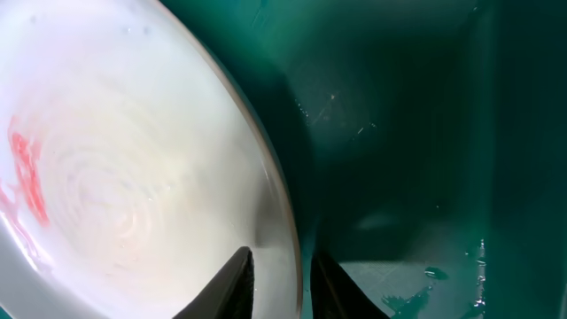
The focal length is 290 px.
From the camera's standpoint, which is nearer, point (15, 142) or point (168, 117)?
point (168, 117)

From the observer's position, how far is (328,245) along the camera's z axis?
0.322 ft

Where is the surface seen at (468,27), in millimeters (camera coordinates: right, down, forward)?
(45, -31, 68)

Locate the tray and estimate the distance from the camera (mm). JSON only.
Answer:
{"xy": [400, 133], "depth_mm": 80}

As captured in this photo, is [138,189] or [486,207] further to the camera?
[138,189]

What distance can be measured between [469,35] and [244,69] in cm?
5.9

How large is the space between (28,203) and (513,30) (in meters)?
0.20

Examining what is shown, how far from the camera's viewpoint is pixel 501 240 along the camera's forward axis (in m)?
0.08

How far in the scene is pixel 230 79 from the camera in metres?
0.09

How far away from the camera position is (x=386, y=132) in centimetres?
8.1

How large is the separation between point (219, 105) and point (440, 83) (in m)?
0.06

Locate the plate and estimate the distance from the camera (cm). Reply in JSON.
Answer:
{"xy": [133, 177], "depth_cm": 11.1}

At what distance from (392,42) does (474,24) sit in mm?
18

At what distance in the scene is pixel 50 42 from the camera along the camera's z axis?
0.341 feet

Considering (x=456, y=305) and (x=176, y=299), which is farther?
(x=176, y=299)

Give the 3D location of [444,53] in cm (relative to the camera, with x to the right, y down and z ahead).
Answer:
(4.1, -2.6, 7.1)

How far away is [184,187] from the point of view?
4.12 inches

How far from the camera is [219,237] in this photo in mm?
107

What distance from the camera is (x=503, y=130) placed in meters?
0.07
